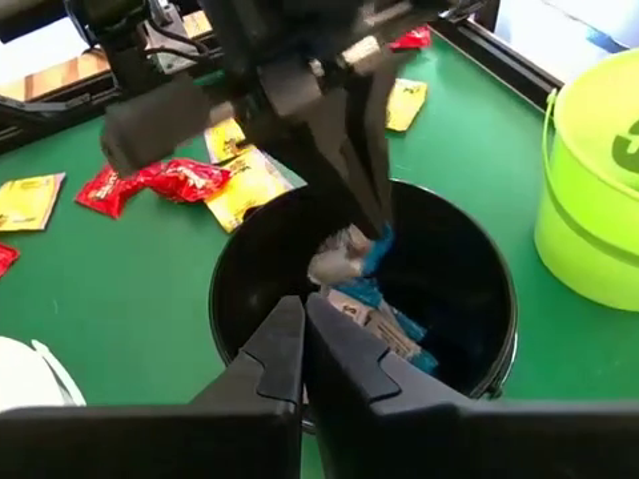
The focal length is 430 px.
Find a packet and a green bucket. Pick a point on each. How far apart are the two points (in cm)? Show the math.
Packet: pixel (356, 256), depth ~ 21.7 cm
Green bucket: pixel (617, 200), depth ~ 22.1 cm
Difference in the image plane ~ 13.8 cm
Depth difference = 22.1 - 21.7 = 0.4 cm
Distance = sqrt(difference in the image plane**2 + depth difference**2) = sqrt(13.8**2 + 0.4**2) = 13.8 cm
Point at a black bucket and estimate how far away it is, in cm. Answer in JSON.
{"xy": [457, 253], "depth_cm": 24.2}
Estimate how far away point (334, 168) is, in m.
0.181
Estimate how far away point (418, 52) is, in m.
0.507
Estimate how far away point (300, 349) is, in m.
0.074
